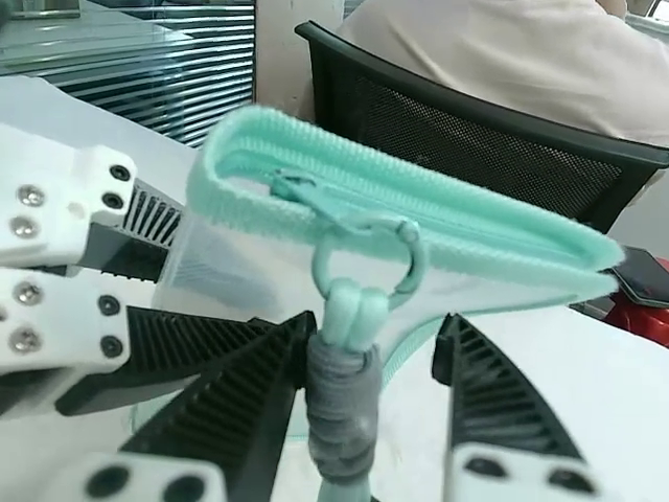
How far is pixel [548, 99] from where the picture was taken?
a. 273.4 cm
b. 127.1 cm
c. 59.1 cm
c. 59.1 cm

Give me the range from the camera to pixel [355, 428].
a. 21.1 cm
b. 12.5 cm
b. 12.5 cm

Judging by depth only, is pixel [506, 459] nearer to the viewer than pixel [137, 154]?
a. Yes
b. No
a. Yes

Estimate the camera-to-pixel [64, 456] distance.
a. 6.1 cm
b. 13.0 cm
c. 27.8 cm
c. 27.8 cm

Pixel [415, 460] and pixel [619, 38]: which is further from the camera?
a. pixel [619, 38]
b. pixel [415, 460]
a. pixel [619, 38]

